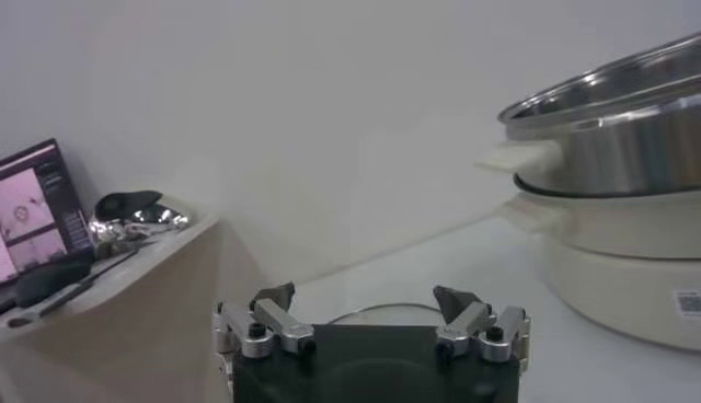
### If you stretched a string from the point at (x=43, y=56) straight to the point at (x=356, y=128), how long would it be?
In the real scene, the point at (x=43, y=56) and the point at (x=356, y=128) are separated by 64.3 centimetres, point to point.

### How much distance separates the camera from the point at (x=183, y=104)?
The point at (x=183, y=104) is at a depth of 71.3 centimetres.

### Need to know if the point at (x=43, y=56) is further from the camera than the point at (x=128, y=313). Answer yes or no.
no

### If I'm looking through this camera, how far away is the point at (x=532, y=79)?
The distance from the camera to the point at (x=532, y=79) comes out to 65.9 centimetres.

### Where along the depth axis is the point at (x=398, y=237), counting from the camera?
Measured from the camera, the point at (x=398, y=237) is 74.1 centimetres away.

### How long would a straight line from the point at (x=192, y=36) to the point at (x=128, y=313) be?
The Euclidean distance from the point at (x=192, y=36) to the point at (x=128, y=313) measures 63.8 centimetres.

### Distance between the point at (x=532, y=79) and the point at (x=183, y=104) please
The vector from the point at (x=532, y=79) to the point at (x=183, y=104) has a length of 67.2 centimetres.

